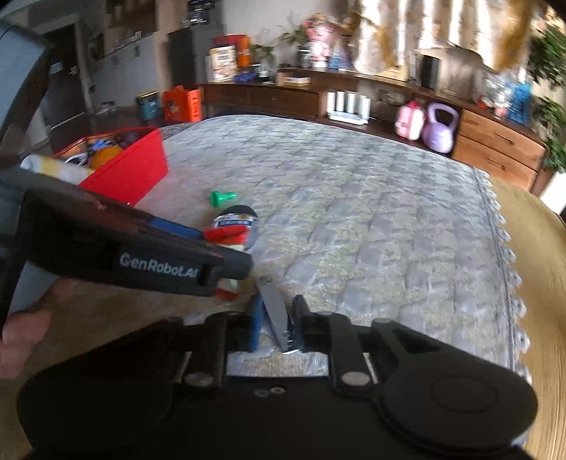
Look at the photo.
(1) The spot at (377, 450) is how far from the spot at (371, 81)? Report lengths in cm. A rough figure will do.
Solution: Around 165cm.
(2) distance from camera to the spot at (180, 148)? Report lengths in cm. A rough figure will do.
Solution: Around 39cm.
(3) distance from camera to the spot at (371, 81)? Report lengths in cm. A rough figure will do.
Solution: Around 132cm.
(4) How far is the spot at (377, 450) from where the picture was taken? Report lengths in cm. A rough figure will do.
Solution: Around 3cm.
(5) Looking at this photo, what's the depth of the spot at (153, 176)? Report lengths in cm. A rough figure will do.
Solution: Around 29cm.
